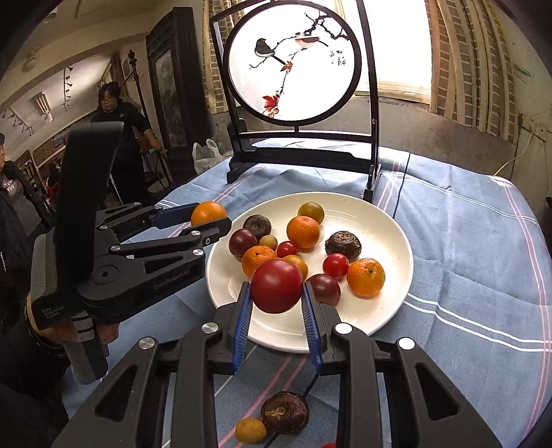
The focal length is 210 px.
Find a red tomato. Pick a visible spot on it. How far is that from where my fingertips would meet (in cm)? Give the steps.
Where the fingertips would meet: pixel (279, 293), depth ≈ 12.9 cm
Red tomato: pixel (276, 286), depth ≈ 10.8 cm
Forward = object depth − fingertip depth = 10.8 − 12.9 = -2.1 cm
Right of the fingertips ≈ -0.2 cm
Down from the fingertips ≈ -1.0 cm
Distance = √(forward² + right² + down²) = √((-2.1)² + (-0.2)² + (-1.0)²) = 2.3 cm
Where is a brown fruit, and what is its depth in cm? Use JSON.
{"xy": [285, 412], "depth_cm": 12.8}
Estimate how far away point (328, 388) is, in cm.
15.3
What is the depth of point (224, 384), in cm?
16.9
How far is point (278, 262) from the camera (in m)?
0.12
